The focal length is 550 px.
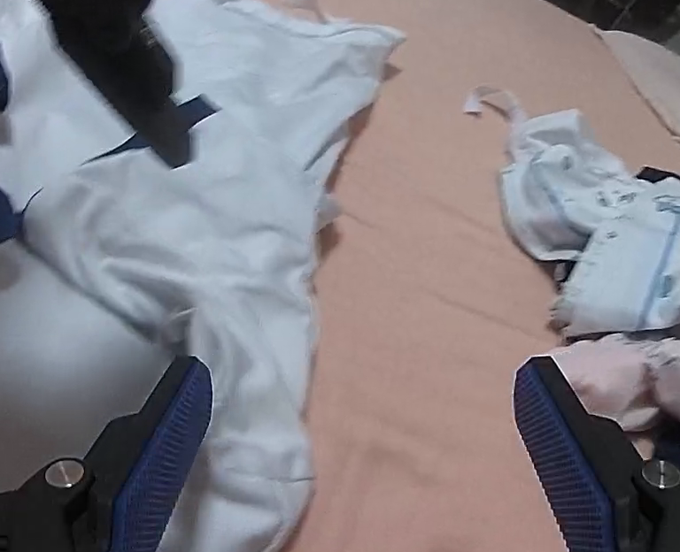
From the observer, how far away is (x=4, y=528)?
0.222ft

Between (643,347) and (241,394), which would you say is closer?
(241,394)

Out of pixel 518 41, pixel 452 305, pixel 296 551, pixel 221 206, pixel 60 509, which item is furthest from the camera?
pixel 518 41

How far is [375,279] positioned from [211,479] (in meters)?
0.132

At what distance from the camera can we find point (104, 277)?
164 mm

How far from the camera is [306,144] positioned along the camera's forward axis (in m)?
0.258

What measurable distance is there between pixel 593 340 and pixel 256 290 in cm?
16.5

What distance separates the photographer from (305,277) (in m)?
0.202

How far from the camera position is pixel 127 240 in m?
0.172

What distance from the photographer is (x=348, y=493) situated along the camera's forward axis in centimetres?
16.8

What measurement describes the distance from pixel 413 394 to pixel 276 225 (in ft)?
0.271

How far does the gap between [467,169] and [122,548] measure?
0.334 metres

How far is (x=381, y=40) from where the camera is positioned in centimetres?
40.4

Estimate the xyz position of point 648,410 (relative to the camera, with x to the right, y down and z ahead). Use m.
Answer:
(0.135, 0.063, 0.210)

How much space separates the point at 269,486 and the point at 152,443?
6.6 cm

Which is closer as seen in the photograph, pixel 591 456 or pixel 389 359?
pixel 591 456

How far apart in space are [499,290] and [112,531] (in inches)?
9.29

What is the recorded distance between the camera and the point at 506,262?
0.968ft

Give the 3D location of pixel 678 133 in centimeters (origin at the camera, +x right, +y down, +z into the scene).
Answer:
(50.9, -20.5, 68.6)

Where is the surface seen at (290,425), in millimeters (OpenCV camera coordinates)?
(-15, 45, 160)

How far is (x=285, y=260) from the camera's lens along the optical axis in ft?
0.645

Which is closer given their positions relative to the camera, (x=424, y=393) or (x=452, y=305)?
(x=424, y=393)

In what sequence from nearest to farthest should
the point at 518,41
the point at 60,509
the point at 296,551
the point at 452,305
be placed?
the point at 60,509, the point at 296,551, the point at 452,305, the point at 518,41
